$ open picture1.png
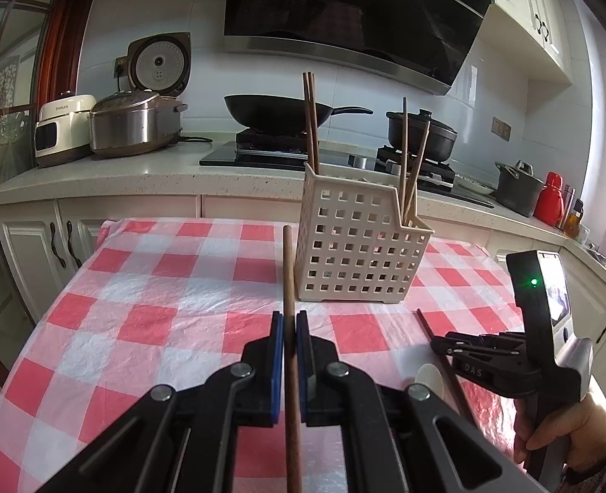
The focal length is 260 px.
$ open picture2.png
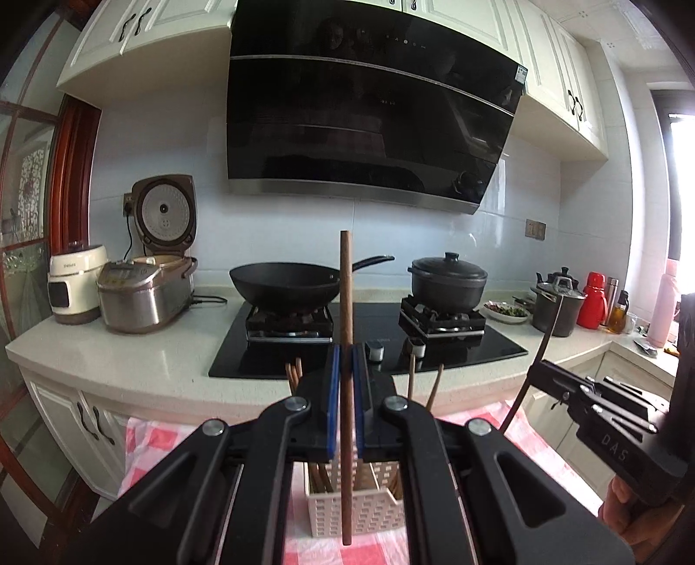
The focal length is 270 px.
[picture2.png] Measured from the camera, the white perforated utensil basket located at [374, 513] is 0.232 m away.
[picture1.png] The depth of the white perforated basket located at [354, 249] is 0.272 m.
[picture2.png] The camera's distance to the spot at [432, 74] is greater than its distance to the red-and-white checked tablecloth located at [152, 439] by 0.217 m.
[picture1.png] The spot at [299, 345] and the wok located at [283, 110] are 0.600 m apart.
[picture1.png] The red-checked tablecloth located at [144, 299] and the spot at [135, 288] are 0.029 m apart.
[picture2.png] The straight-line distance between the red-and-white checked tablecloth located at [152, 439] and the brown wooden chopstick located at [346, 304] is 0.516 m.
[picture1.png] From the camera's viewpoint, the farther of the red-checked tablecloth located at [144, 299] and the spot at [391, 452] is the red-checked tablecloth located at [144, 299].
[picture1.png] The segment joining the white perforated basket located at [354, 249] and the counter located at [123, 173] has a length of 0.447 m.
